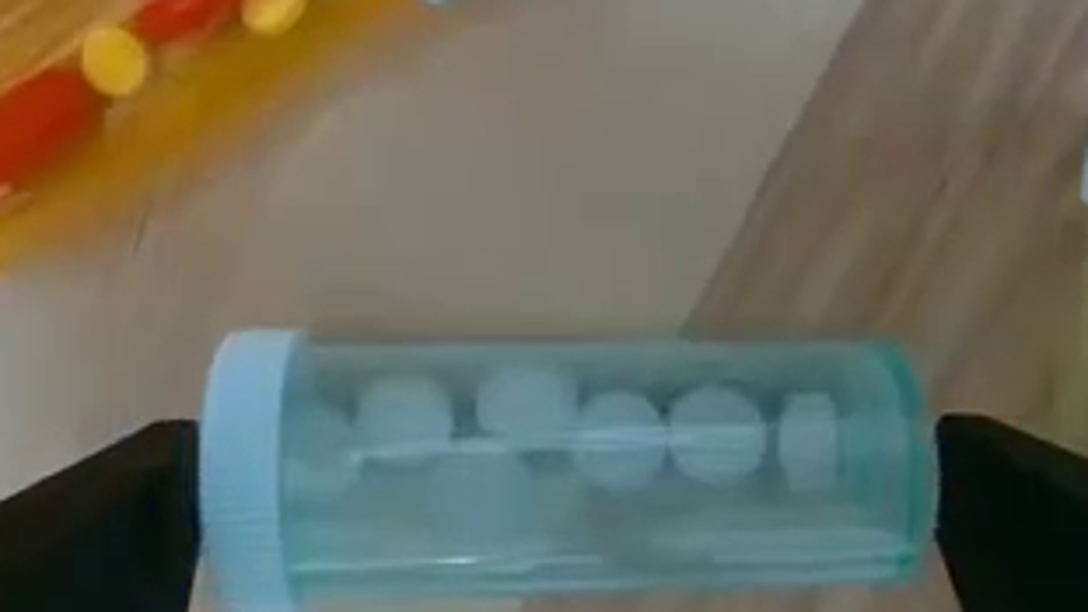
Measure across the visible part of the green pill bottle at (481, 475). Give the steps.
Physical size ≈ 6.4 cm
Opposite edges: (204, 475), (939, 475)
Apparent size = 939 − 204 = 735 px
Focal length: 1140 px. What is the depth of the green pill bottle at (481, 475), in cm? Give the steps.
Depth = focal length × physical size ÷ apparent size = 1140 × 6.4 ÷ 735 = 9.9 cm
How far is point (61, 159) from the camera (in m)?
0.103
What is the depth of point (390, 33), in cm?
11.1
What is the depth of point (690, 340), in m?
0.115
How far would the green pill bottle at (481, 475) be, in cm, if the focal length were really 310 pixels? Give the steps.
Depth = focal length × physical size ÷ apparent size = 310 × 6.4 ÷ 735 = 2.7 cm
